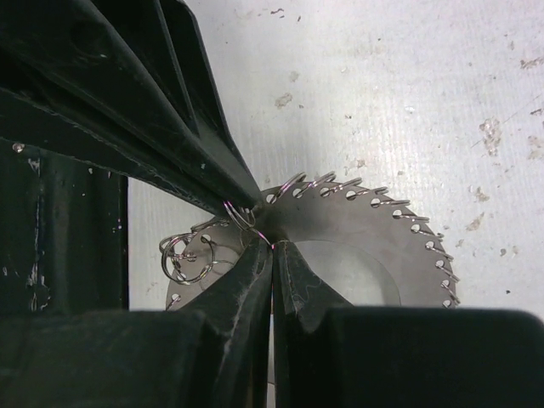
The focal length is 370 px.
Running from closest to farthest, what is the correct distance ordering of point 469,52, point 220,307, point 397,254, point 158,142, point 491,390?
1. point 491,390
2. point 220,307
3. point 158,142
4. point 397,254
5. point 469,52

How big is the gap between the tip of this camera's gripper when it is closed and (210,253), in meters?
0.03

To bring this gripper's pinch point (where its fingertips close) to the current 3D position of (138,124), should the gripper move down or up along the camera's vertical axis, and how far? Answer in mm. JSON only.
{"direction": "up", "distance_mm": 40}

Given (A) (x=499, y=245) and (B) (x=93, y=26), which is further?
(A) (x=499, y=245)

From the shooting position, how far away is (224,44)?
24.6 centimetres

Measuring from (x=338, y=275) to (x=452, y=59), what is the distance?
14.5 cm

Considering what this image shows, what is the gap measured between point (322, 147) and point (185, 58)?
0.355 feet

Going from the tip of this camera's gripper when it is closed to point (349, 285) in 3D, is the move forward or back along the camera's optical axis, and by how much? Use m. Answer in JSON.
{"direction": "forward", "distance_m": 0.061}

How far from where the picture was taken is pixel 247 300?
8.5 cm

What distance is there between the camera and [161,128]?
4.20 inches

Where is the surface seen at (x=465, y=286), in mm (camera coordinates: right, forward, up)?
(106, 198, -45)

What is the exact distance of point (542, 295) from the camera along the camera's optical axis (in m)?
0.19

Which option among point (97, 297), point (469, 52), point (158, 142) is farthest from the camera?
point (97, 297)

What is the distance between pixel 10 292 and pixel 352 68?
0.27 metres

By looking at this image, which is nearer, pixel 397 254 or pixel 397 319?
pixel 397 319

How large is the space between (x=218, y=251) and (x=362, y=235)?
0.07 m

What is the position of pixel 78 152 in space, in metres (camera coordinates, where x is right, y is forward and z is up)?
(-0.055, 0.106, 0.015)

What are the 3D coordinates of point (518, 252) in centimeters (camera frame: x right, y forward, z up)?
(13.4, 19.5, -2.7)

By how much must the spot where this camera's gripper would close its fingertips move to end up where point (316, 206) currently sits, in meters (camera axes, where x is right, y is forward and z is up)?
(0.020, 0.016, 0.017)

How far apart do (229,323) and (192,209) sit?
0.569 ft

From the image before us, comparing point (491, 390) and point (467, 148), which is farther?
point (467, 148)

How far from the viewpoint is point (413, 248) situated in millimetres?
168

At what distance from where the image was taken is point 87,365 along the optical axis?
3.1cm

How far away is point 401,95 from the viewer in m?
0.22

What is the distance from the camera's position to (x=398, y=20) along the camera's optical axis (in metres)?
0.23

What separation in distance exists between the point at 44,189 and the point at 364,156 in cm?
21.6

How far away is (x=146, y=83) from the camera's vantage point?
0.317ft
